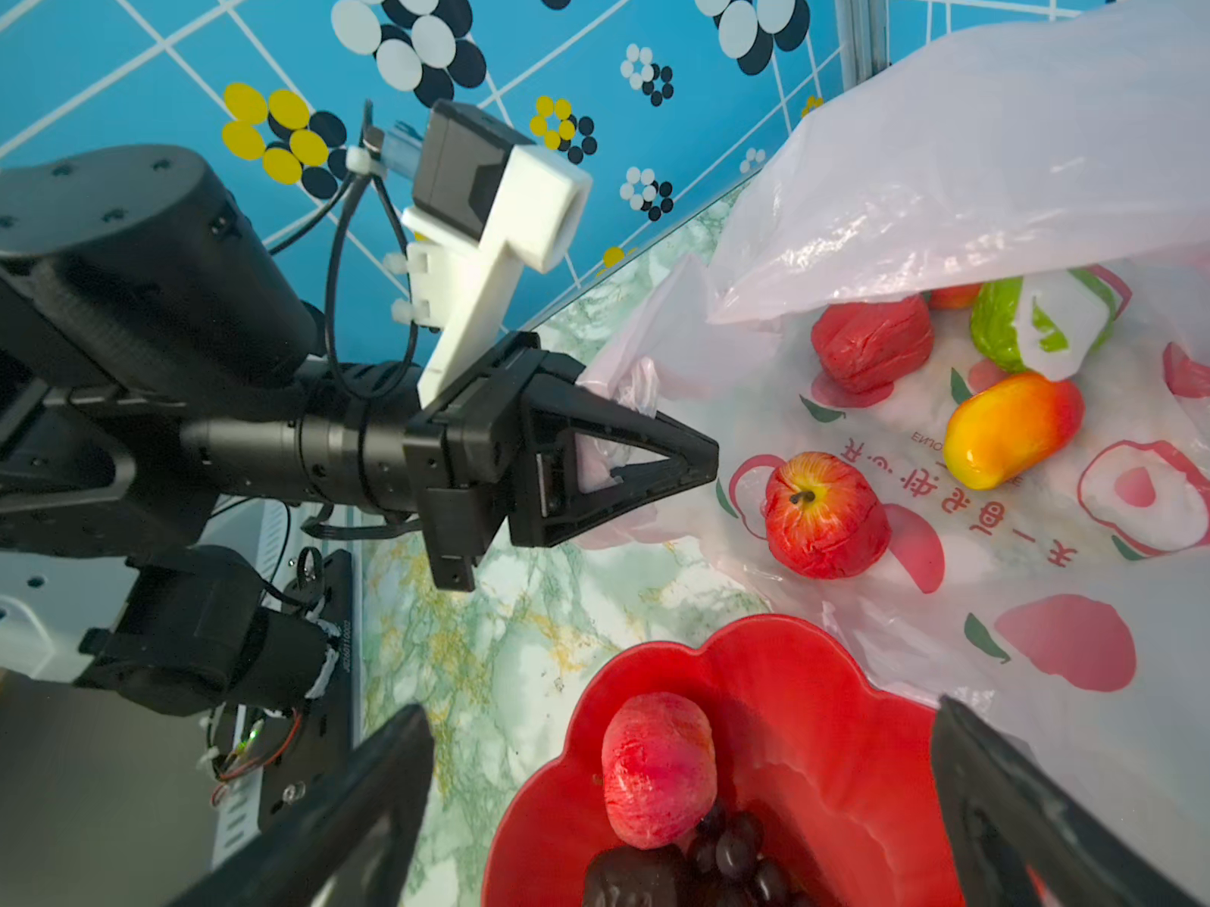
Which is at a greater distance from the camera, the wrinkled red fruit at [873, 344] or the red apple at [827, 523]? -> the wrinkled red fruit
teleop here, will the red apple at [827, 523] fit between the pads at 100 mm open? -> yes
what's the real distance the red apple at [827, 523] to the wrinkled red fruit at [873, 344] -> 13.5 cm
